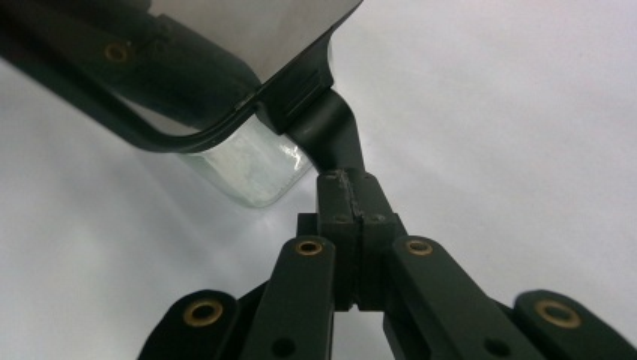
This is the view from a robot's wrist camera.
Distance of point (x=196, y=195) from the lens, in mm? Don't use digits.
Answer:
One hundred seventy-three millimetres
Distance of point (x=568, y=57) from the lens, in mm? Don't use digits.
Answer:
One hundred seventy millimetres
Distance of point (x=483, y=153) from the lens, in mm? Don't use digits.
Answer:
One hundred fifty-eight millimetres
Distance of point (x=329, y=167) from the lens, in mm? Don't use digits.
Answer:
Ninety-nine millimetres
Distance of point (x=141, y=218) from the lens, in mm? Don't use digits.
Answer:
One hundred seventy-three millimetres
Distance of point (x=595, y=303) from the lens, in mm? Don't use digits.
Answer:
One hundred twenty-six millimetres
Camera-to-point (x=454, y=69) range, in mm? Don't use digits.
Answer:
One hundred seventy-nine millimetres
